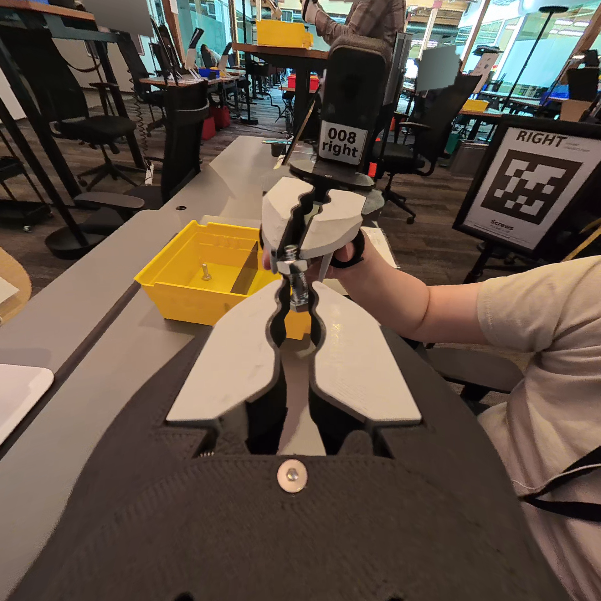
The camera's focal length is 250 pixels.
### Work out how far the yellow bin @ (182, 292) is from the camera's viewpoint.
Looks like 400 mm.

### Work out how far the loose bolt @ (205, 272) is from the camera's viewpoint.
Looks like 548 mm.

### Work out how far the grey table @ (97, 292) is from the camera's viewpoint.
Looks like 512 mm.

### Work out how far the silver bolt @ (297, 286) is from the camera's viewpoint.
Looks like 138 mm.

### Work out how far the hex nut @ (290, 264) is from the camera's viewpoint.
Looks like 131 mm.

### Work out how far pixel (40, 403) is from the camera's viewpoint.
Looks like 351 mm.

